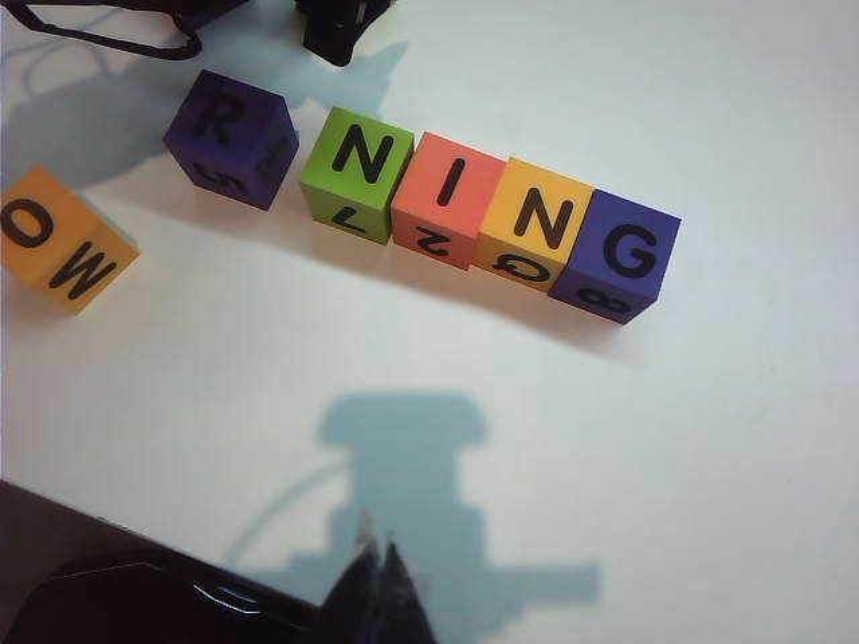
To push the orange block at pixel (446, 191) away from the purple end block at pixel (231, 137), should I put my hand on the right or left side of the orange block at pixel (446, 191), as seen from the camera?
left
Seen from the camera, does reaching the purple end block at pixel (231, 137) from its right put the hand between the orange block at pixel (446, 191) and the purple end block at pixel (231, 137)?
yes
